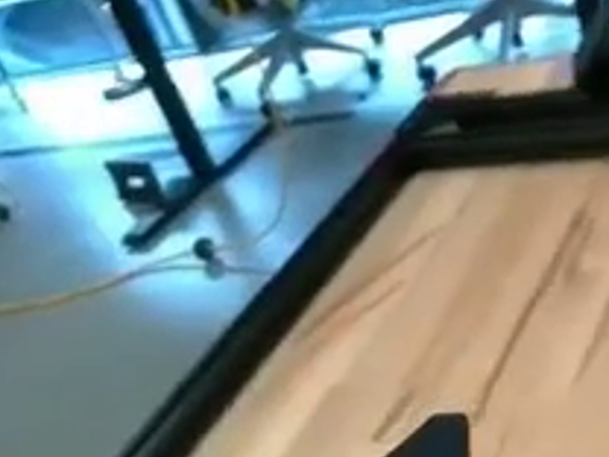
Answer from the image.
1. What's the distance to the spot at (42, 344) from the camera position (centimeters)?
Somewhere near 266.1 centimeters.
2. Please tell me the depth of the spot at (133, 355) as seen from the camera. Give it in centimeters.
I'd estimate 242.3 centimeters.
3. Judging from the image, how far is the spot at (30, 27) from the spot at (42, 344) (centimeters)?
Close to 248.7 centimeters.
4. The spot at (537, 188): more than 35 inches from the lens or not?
No.
